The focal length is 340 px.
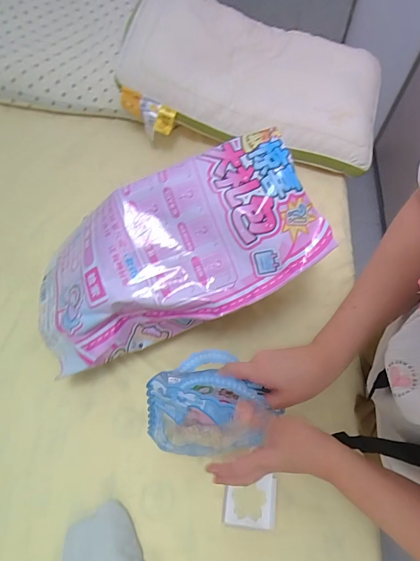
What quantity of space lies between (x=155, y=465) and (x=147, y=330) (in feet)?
0.77

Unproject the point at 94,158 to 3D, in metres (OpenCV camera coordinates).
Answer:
(-0.302, -0.315, 0.925)

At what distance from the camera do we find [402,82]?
127.5 centimetres

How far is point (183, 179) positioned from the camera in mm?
514

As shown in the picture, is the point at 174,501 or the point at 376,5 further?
the point at 376,5

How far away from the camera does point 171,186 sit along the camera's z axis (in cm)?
51.4

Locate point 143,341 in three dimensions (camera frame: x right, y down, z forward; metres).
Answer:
(-0.120, 0.114, 0.612)

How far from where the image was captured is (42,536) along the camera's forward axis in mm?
561

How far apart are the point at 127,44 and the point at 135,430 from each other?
858 millimetres

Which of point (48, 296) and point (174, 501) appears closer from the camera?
point (174, 501)

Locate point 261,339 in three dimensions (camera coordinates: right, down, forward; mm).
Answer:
(109, 127, 698)

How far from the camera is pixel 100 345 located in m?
0.57

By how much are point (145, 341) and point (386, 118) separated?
4.454 feet

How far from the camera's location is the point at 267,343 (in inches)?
27.41

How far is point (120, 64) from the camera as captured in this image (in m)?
0.85

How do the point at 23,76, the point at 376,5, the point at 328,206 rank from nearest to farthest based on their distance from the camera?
the point at 328,206, the point at 23,76, the point at 376,5

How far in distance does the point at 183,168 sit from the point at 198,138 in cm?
44.5

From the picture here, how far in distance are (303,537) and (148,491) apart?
10.47 inches

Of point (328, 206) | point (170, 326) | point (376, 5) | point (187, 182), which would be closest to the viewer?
point (187, 182)

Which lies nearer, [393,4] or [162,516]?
[162,516]

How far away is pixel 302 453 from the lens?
0.34m

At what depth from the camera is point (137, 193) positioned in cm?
52.2

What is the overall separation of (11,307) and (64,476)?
35.5cm
